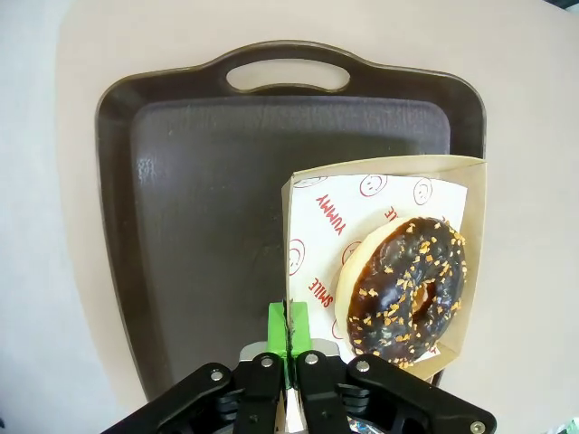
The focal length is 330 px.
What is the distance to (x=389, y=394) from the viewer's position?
85 millimetres

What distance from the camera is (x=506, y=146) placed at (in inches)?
8.94

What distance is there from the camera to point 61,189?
0.248 metres

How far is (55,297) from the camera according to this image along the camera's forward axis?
0.913 ft

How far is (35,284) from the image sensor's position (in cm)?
27.6

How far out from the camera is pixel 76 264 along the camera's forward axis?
0.875ft

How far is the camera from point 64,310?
0.924 ft

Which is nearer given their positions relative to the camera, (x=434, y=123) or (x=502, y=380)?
(x=434, y=123)

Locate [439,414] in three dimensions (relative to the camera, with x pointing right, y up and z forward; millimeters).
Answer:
(41, -53, 72)

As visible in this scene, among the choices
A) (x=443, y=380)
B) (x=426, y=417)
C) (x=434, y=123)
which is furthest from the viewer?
(x=443, y=380)

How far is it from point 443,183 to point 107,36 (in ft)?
0.919

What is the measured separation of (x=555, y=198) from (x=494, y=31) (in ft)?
0.533

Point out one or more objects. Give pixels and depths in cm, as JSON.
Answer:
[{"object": "box wall", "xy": [477, 218], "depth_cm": 19.6}, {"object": "dark tray", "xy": [200, 208], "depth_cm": 24.8}]

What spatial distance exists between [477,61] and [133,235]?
316 millimetres

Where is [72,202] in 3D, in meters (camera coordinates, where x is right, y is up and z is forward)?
(-0.196, 0.017, 0.251)

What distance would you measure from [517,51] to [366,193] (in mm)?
207

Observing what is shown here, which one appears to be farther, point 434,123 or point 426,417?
point 434,123

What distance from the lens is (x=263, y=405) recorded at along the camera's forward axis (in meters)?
0.085
